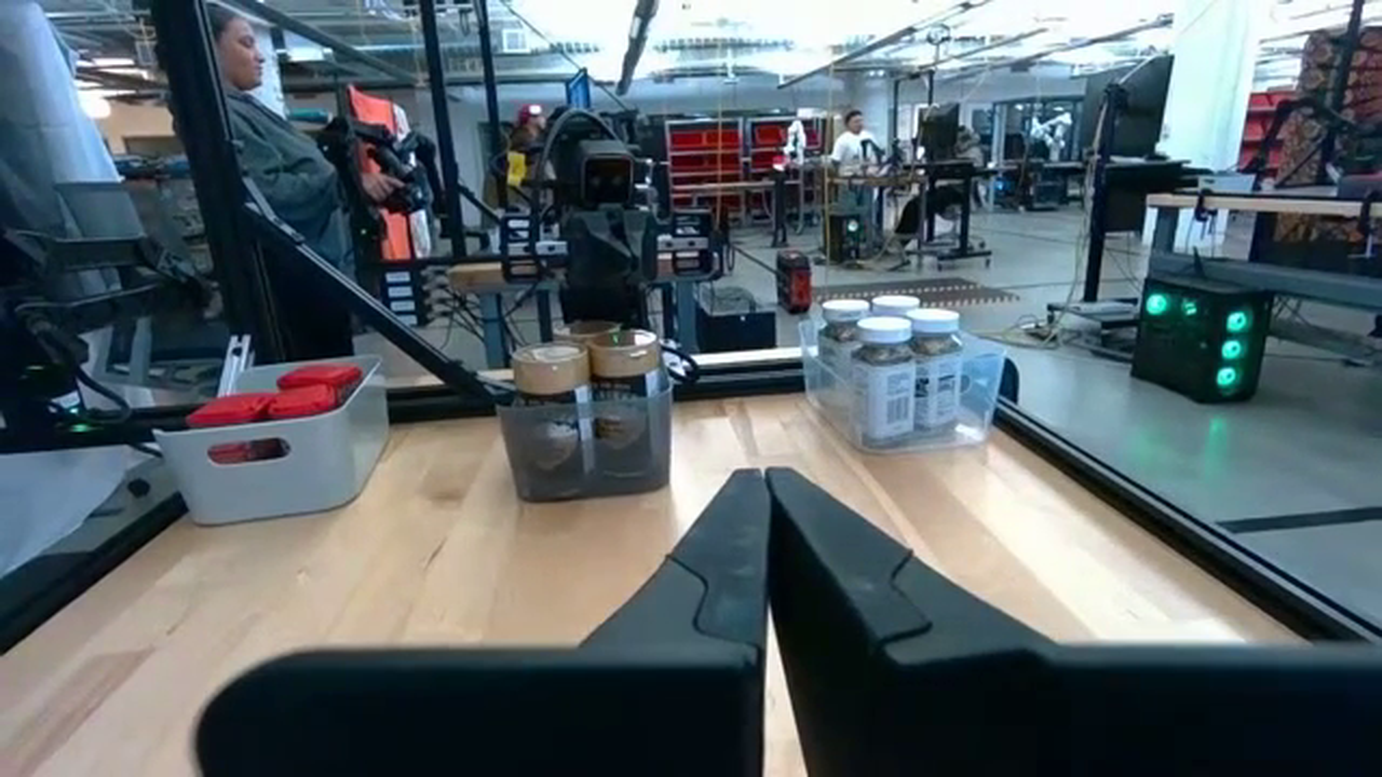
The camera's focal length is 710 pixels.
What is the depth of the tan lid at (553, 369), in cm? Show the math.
Physical size: about 5.6 cm
Endpoints: (512, 369), (588, 369)
Size in pixels = 588 - 512 = 76 px
Depth = focal length * physical size / size in pixels = 710 * 5.6 / 76 = 52.3 cm
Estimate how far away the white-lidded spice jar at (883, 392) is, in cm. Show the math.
Physical size: about 10.9 cm
Endpoints: (883, 318), (883, 445)
Size in pixels = 445 - 318 = 127 px
Depth = focal length * physical size / size in pixels = 710 * 10.9 / 127 = 60.9 cm
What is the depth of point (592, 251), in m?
0.562
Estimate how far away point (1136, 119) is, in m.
3.549
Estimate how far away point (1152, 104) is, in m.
3.484
